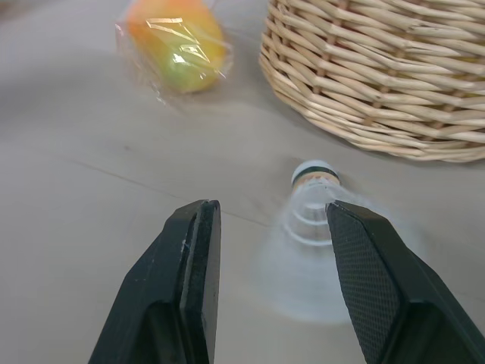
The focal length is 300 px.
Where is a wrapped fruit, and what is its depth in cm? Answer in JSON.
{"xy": [178, 41], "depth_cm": 20.5}
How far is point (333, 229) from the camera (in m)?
0.10
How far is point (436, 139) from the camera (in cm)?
17.9
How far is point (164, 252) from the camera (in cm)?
6.7
